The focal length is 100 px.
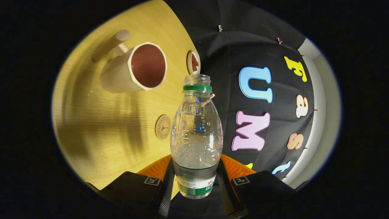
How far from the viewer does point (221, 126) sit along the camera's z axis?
2.331 feet

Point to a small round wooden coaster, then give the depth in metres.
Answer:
(163, 127), 0.314 metres

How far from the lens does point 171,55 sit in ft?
1.220

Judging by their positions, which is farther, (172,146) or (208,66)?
(208,66)

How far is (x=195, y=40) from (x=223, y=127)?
39.79 inches

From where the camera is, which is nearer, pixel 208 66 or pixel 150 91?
pixel 150 91

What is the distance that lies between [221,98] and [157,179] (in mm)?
711

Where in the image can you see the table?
[100,121]

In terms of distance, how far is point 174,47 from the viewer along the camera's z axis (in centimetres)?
38.9

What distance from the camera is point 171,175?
9.0cm

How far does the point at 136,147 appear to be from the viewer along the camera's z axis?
0.656 ft

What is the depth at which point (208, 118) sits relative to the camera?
3.84 inches

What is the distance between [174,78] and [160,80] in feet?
0.936

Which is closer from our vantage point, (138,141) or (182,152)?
(182,152)

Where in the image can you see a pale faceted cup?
[134, 69]

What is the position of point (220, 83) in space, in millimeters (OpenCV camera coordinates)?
(177, -260, 720)

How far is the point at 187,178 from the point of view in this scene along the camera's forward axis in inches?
3.74

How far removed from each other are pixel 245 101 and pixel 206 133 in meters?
0.685

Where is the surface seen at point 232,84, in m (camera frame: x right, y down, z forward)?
(0.265, -0.247, 0.697)

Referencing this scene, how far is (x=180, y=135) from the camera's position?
0.097 meters
